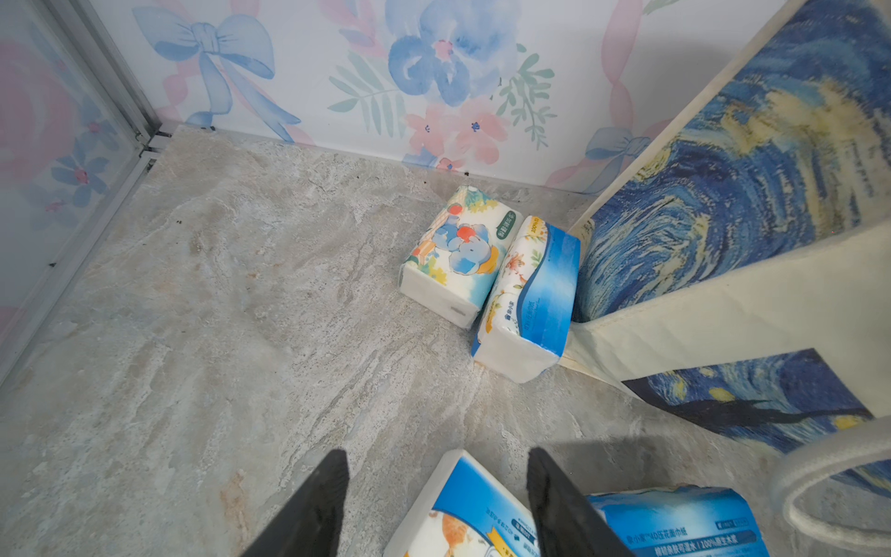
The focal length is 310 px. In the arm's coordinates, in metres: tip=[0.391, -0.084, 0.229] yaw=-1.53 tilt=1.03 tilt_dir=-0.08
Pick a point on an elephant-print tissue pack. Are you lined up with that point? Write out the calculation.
Elephant-print tissue pack: at (450, 269)
Where the gripper would land, going straight down: (395, 477)
Error right in the picture: about 0.041 m
Error up in the picture: about 0.168 m
Picture right, in the arm's axes = (cos(yaw), sin(yaw)) = (cos(-1.53), sin(-1.53)) = (0.041, -0.999)
Picture up, in the arm's axes = (-sin(yaw), cos(yaw)) = (0.999, 0.041)
Move = error right * picture right + error up * picture up = 0.041 * (0.041, -0.999) + 0.168 * (0.999, 0.041) = (0.170, -0.034) m
New position = tip + move = (0.391, -0.084) + (0.170, -0.034) = (0.561, -0.118) m
Length of the move = sqrt(0.170^2 + (-0.034)^2) = 0.173 m
Lined up (within 0.02 m)? 0.173 >= 0.02, so no
